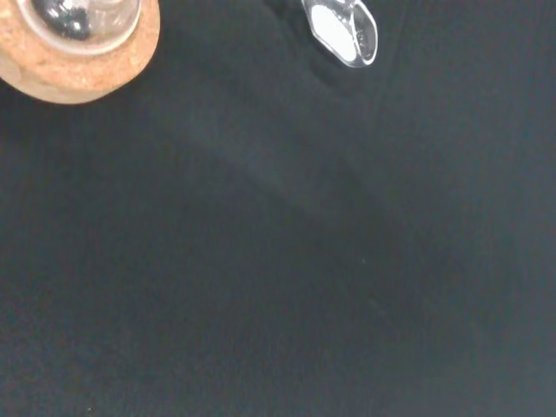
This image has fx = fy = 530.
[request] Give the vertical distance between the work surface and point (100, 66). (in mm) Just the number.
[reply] 30
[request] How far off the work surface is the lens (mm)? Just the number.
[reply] 253
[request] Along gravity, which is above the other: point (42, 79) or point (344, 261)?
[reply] point (42, 79)
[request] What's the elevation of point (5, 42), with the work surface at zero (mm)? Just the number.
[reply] 31
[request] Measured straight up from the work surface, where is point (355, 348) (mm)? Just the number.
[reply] 0
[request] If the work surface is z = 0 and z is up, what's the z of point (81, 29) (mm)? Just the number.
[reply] 30
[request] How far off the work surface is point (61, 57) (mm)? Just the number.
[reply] 30
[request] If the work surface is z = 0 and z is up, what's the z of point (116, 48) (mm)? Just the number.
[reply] 31
